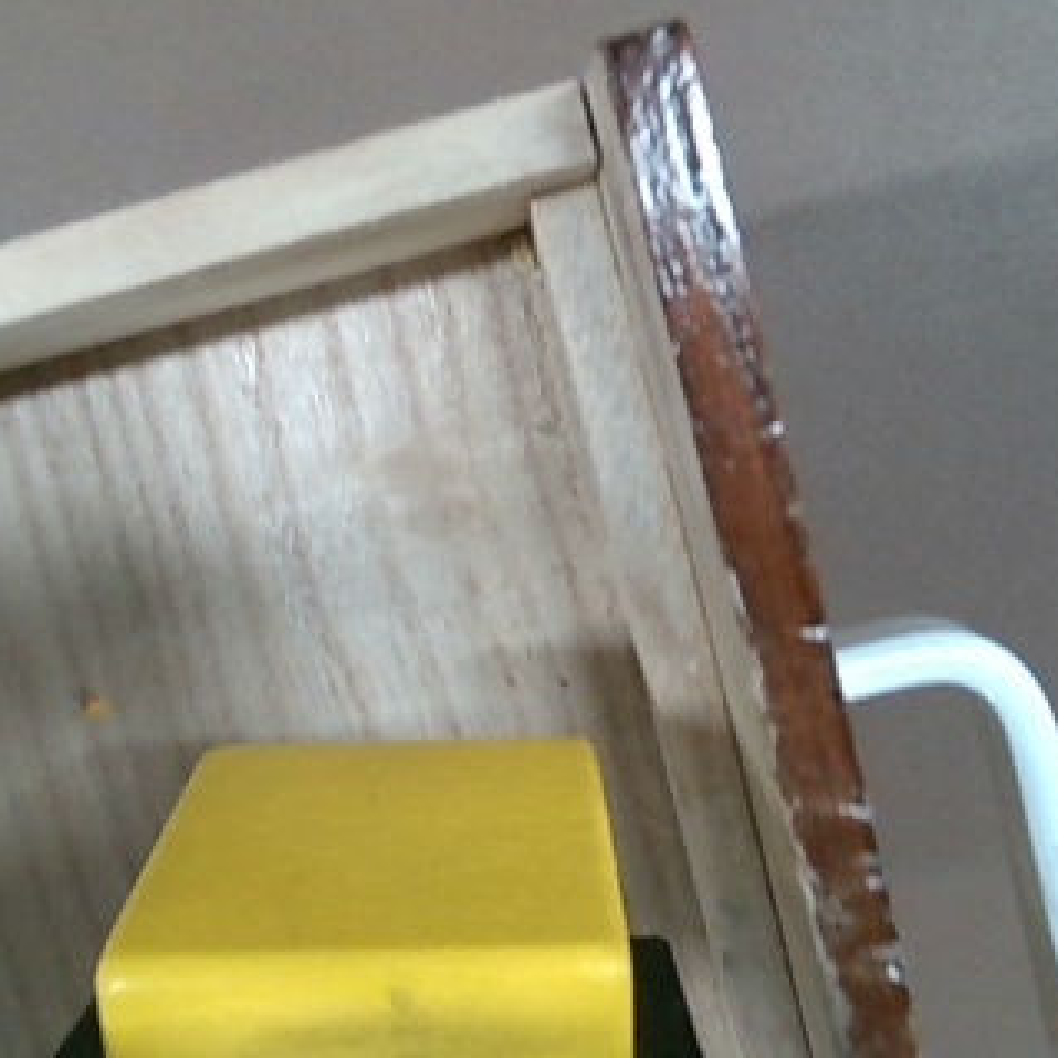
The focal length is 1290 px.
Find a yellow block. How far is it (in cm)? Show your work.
Pixel: (363, 983)
Opposite edges: (105, 1040), (629, 1029)
Apparent span = sqrt((629 - 105)^2 + (1040 - 1029)^2) = 524 px
True span: about 4.9 cm
Distance from the camera = focal length * true span / apparent span = 1290 * 4.9 / 524 = 12.1 cm
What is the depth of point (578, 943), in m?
0.122
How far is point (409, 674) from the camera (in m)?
0.211
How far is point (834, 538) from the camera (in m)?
0.318
